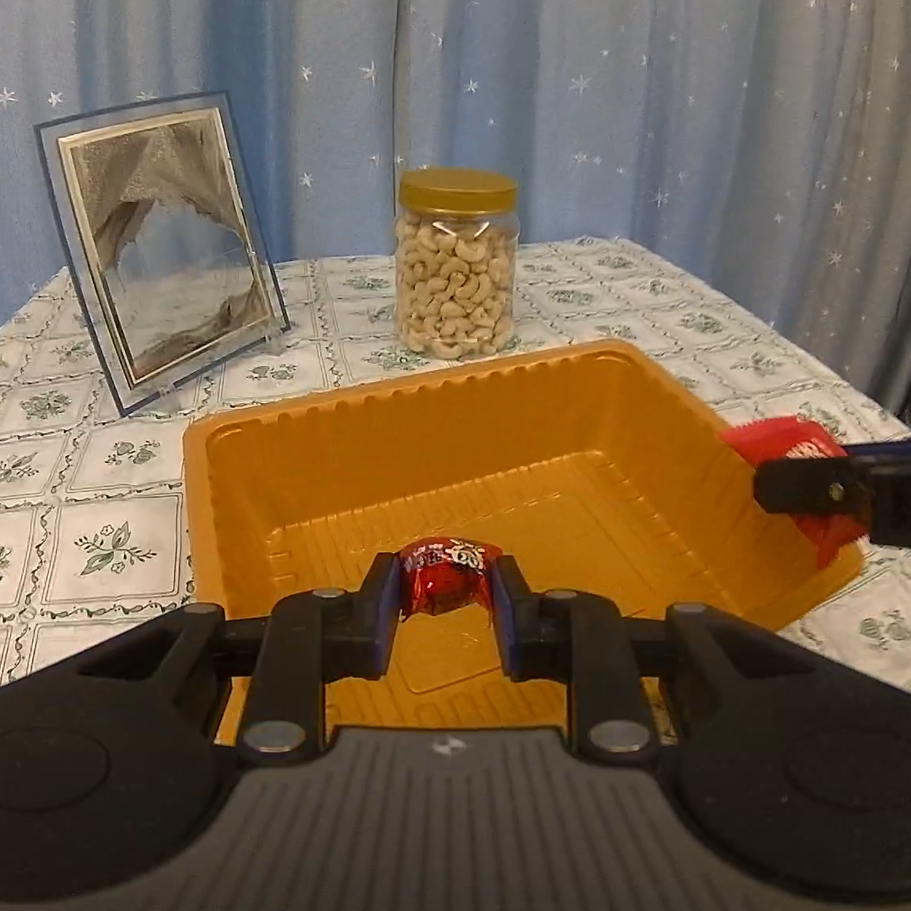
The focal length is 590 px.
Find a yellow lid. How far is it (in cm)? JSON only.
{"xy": [430, 191], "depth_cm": 40.5}
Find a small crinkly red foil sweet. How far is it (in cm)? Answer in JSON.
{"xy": [443, 572], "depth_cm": 14.6}
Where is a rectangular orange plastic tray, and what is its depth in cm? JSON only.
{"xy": [574, 457], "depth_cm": 36.7}
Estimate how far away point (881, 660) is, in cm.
23.0
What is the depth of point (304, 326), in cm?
51.3
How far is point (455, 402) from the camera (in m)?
0.33
